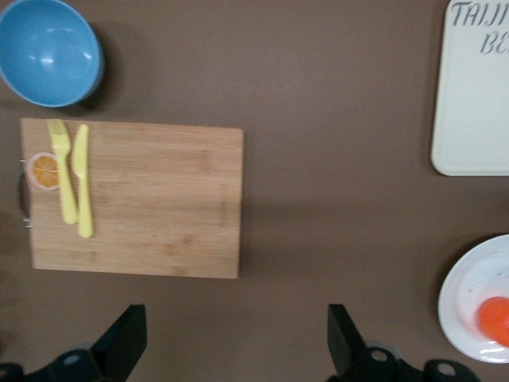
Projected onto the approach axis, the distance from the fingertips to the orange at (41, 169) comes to 0.300m.
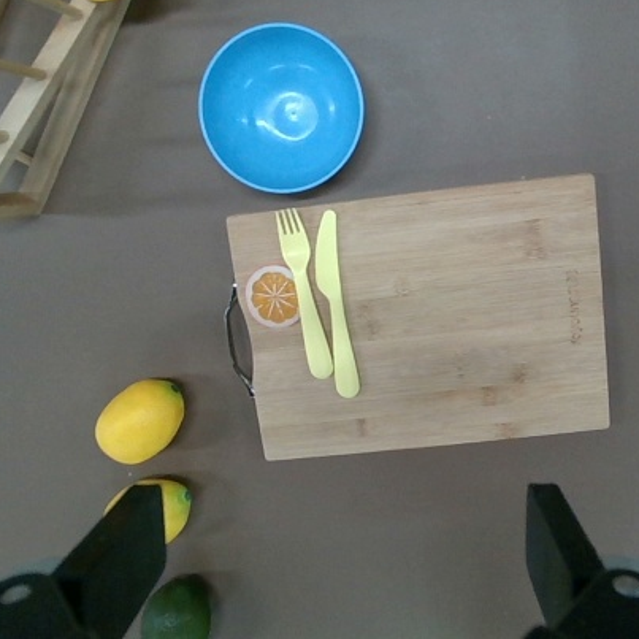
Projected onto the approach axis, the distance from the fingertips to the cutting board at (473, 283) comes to 0.389m.
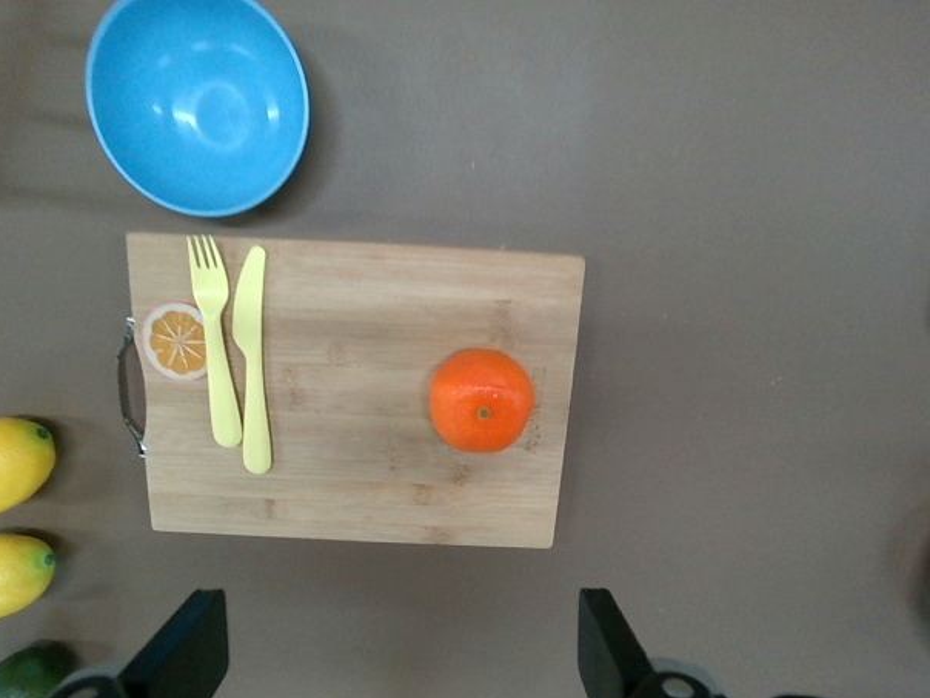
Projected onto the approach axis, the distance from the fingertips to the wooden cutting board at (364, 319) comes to 0.281m.
